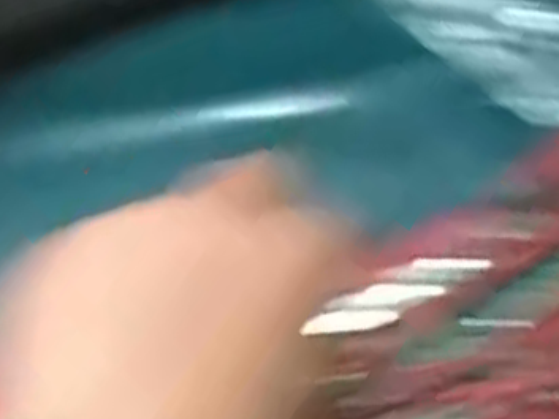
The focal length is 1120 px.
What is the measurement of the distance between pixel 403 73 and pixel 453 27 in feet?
0.096

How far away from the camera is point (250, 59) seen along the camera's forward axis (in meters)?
0.458

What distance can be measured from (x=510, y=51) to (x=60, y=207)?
19.0cm

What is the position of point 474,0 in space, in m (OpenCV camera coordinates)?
(0.079, -0.085, 0.458)

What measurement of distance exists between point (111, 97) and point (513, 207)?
7.05 inches

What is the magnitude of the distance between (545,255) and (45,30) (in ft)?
0.750

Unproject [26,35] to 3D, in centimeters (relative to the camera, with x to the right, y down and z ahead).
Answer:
(-10.7, -7.4, 47.6)

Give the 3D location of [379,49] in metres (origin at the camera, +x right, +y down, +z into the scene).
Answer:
(0.040, -0.064, 0.449)

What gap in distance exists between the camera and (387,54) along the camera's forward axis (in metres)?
0.448

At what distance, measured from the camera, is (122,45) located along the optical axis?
0.475 meters

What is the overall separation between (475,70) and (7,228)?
195mm

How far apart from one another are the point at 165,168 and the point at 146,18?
0.070 m

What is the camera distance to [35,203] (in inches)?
17.38

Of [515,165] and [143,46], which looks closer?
[515,165]

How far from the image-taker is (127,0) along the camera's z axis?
47.0cm

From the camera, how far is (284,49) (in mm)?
457

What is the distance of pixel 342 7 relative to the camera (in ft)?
1.486

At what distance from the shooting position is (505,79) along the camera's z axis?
1.451 feet

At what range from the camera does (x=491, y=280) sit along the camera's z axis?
0.394m

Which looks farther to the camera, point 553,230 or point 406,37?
point 406,37

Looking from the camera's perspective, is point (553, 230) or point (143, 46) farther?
point (143, 46)
